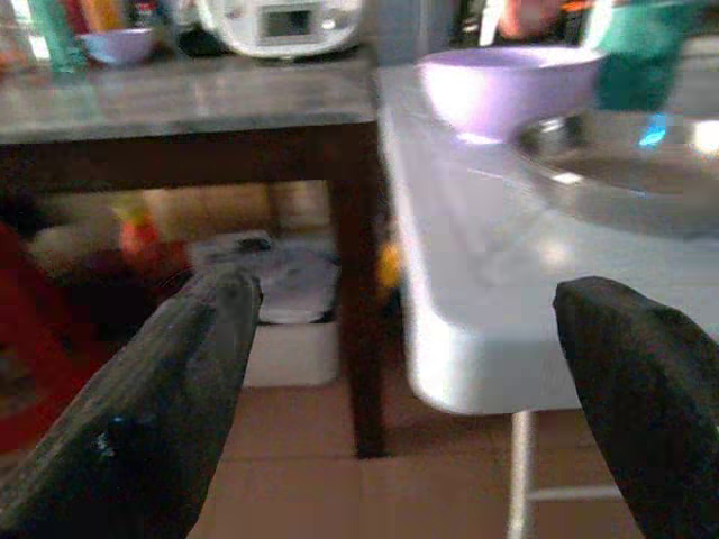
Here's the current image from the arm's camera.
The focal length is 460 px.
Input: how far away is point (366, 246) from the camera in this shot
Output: 64.1 cm.
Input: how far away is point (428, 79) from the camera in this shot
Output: 38.5 cm.
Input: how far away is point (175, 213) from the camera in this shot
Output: 109.7 cm.
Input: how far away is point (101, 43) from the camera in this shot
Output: 89.8 cm.
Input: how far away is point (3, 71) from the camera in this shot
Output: 90.0 cm.
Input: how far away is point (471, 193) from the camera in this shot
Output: 29.3 cm.
